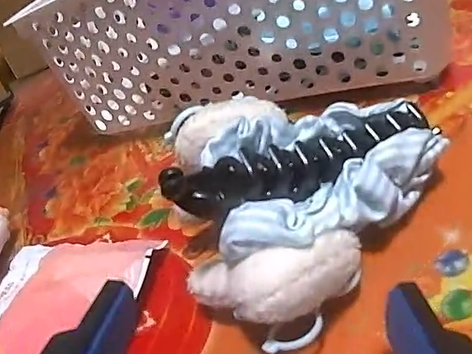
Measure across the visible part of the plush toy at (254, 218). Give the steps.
Real size ≈ 10.3 cm
Endpoints: (196, 296), (340, 103)
Apparent size = √((340 − 196)² + (296 − 103)²) = 241 px
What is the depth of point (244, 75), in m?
0.276
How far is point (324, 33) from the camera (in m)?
0.246
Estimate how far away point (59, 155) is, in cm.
37.1
